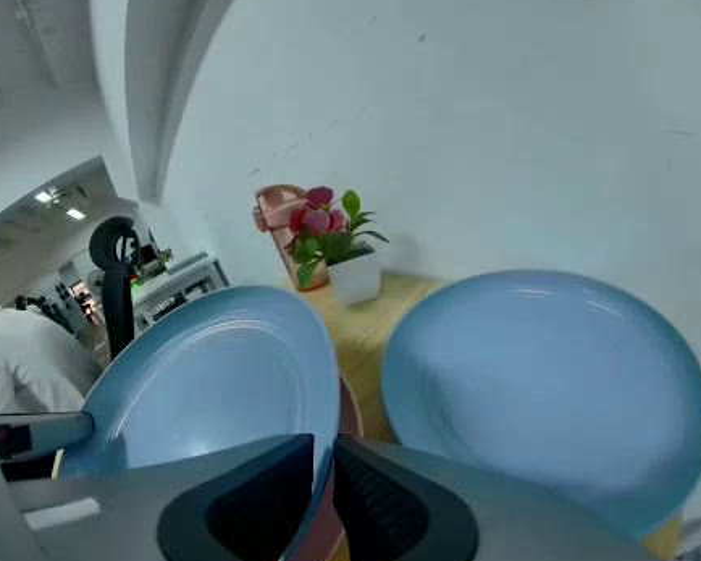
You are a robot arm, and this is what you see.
Out of the large plate at (210, 382) and the surface at (390, 134), closest to the camera is the large plate at (210, 382).
In camera coordinates, the surface at (107, 390) has a depth of 5.5 inches.
The camera is separated from the surface at (142, 311) by 36.9 inches.
In this photo, of the surface at (422, 404) and the surface at (109, 307), the more distant one is the surface at (109, 307).
The distance separating the surface at (142, 311) and the large plate at (210, 382) is roughly 47.3 inches.
The surface at (406, 458) has a depth from the camera of 3.0 inches.
The range from the camera to the surface at (425, 414) is 5.6 inches.
